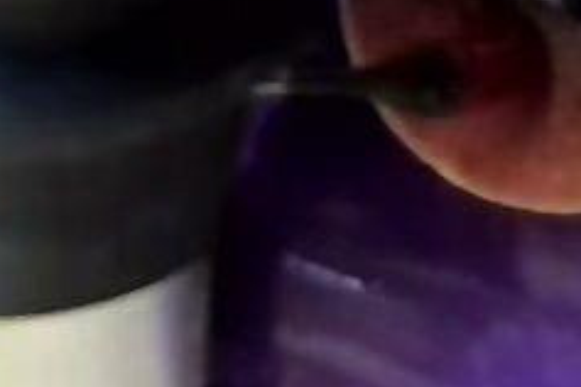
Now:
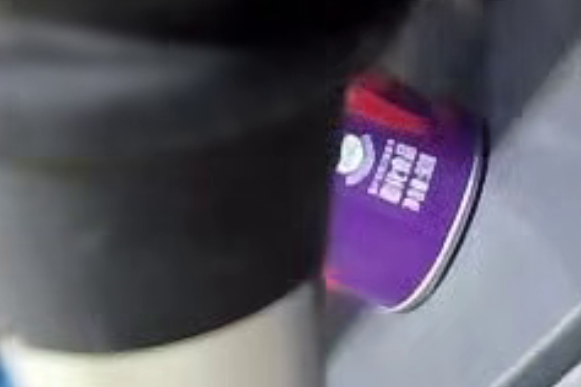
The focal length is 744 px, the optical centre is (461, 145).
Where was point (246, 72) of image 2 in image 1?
on the gripper
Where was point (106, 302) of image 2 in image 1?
on the gripper
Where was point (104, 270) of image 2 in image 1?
on the gripper
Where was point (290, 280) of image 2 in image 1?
on the gripper
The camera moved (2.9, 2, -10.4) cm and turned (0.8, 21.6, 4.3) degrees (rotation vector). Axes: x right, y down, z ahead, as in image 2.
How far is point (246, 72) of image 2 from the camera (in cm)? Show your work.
In image 1: it moves with the camera, so can't triangulate
Depth by eye ~ 5.5 cm
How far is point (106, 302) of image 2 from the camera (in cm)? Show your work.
In image 1: it moves with the camera, so can't triangulate
Depth by eye ~ 6.6 cm
